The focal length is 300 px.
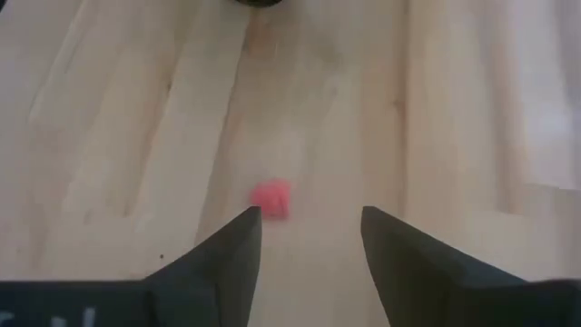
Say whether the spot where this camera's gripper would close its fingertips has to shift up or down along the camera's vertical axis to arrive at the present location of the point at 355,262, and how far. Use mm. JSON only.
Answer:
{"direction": "down", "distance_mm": 47}

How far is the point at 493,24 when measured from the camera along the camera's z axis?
0.27m

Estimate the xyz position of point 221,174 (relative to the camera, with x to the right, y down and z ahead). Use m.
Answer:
(-0.047, 0.007, 0.210)

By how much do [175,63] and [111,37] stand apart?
2.34 inches

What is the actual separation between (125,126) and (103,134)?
0.053ft

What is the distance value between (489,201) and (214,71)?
23.3 cm

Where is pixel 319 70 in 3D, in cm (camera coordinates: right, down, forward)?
(2.6, -7.7, 24.1)

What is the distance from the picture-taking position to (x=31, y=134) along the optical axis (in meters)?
0.21

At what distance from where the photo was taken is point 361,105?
0.23 metres

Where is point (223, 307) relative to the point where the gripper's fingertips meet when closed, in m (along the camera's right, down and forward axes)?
(-0.024, 0.011, -0.049)

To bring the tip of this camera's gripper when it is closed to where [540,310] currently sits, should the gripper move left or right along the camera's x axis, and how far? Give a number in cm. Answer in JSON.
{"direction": "right", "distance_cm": 2.5}

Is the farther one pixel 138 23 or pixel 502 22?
pixel 502 22

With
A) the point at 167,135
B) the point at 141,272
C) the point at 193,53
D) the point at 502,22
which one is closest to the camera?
the point at 141,272

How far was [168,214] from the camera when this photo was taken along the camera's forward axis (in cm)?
19.9

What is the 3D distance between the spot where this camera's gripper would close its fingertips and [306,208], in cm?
9.8

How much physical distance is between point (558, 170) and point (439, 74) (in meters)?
0.12

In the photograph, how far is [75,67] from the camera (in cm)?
22.9

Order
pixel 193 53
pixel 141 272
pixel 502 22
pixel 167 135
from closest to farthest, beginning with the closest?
pixel 141 272, pixel 167 135, pixel 193 53, pixel 502 22

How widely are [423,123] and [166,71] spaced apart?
208 millimetres

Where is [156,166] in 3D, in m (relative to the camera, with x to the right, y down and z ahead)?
(-0.093, 0.001, 0.209)

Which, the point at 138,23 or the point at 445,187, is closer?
the point at 445,187

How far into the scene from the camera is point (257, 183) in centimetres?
21.0

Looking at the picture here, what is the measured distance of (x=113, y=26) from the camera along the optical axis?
242 mm

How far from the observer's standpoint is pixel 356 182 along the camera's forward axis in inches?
8.45

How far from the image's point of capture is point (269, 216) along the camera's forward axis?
0.20 metres

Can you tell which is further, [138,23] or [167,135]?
[138,23]

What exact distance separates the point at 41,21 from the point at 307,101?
0.748ft
